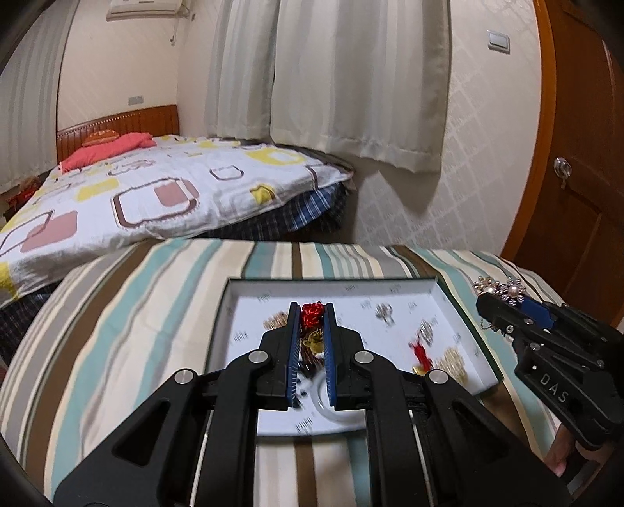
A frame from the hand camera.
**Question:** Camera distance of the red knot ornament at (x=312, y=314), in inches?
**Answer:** Approximately 4.4in

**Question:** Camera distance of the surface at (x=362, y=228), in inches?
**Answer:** Approximately 44.0in

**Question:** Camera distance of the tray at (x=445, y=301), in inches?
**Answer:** Approximately 13.2in

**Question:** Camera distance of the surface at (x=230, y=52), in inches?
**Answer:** Approximately 40.9in

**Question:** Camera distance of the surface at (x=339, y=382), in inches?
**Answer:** Approximately 2.7in

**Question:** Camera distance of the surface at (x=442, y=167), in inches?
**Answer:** Approximately 30.3in

